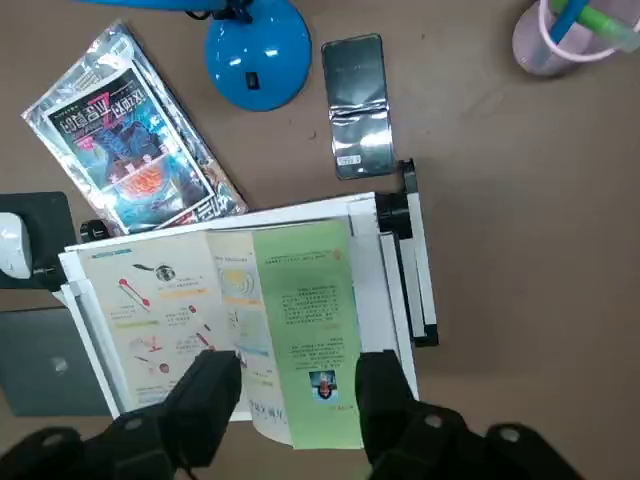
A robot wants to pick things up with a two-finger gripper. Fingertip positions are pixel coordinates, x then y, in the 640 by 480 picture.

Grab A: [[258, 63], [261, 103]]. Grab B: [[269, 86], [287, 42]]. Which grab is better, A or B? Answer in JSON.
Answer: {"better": "A", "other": "finger_hits_object"}

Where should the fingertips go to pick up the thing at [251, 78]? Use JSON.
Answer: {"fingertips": [[251, 100], [267, 66]]}

